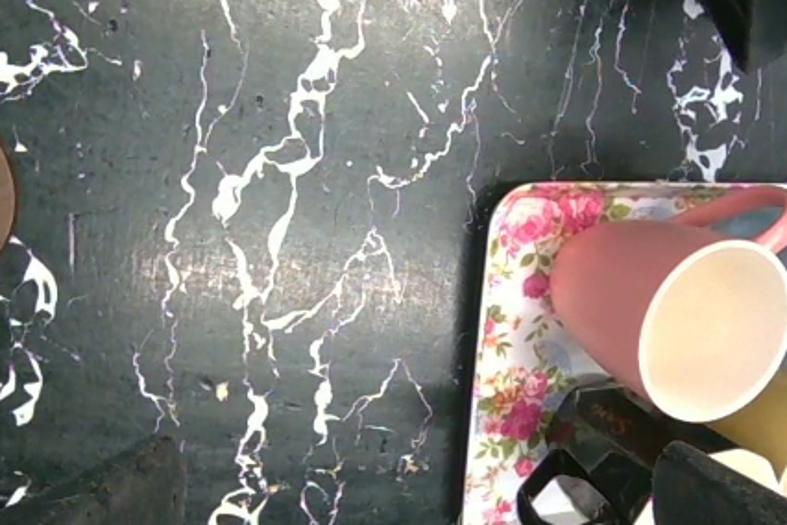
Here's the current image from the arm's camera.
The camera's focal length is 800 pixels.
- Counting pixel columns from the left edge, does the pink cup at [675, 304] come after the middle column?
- Yes
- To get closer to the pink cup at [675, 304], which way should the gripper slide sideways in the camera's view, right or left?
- Right
